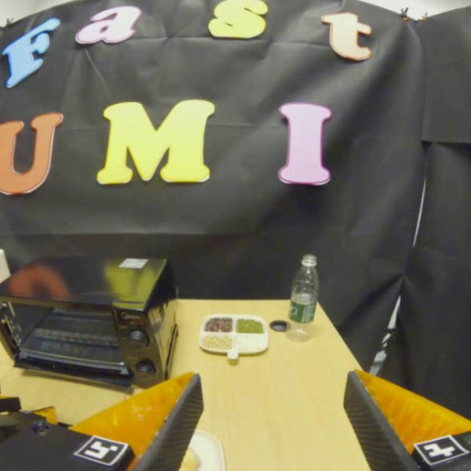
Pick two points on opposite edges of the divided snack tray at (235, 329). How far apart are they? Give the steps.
True size ≈ 15.0 cm
Edge pixels: (200, 334), (267, 334)
Size in pixels = 267 − 200 = 67 px
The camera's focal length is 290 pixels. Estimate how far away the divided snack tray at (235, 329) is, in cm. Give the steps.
Distance = focal length × true size ÷ size in pixels = 290 × 15.0 ÷ 67 = 64.9 cm
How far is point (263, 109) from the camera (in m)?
0.810
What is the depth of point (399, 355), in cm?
103.0
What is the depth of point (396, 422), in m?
0.092
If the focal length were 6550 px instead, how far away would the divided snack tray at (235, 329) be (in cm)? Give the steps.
Distance = focal length × true size ÷ size in pixels = 6550 × 15.0 ÷ 67 = 1466.4 cm
